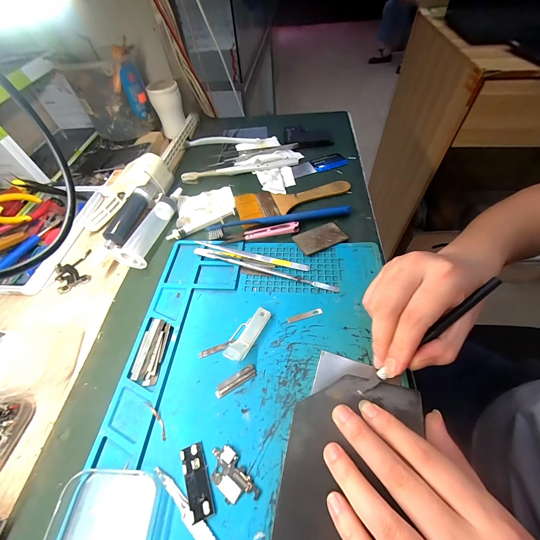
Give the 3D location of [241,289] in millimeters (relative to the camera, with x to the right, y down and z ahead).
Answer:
(-32, 22, 275)

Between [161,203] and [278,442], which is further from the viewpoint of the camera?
[161,203]

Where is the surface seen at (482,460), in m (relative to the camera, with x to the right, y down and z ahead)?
(0.257, 0.231, 0.303)

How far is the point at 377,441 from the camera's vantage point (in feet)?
0.562

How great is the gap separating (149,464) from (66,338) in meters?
0.156

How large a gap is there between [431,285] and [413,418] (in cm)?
10.3

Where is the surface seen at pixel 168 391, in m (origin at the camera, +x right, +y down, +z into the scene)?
(-0.088, 0.106, 0.218)

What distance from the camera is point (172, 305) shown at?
267mm

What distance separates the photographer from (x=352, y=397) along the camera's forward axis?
0.669 ft

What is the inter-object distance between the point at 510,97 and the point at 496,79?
0.062 m

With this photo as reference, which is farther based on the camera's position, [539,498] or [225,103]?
[225,103]

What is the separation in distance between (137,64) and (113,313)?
43.2cm

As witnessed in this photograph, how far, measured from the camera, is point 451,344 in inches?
7.41

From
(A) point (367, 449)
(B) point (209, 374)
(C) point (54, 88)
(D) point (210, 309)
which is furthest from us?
(C) point (54, 88)

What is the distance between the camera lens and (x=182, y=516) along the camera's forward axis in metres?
0.169

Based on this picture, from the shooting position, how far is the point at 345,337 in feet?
0.769

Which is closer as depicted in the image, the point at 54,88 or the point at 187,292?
the point at 187,292

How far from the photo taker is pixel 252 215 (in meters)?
0.333

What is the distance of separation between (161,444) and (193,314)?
0.111m

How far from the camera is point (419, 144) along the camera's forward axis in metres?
0.875

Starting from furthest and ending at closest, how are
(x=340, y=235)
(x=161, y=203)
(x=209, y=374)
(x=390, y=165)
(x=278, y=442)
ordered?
(x=390, y=165) → (x=161, y=203) → (x=340, y=235) → (x=209, y=374) → (x=278, y=442)

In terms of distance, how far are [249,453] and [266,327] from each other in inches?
3.98

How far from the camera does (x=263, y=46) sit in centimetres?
149.2
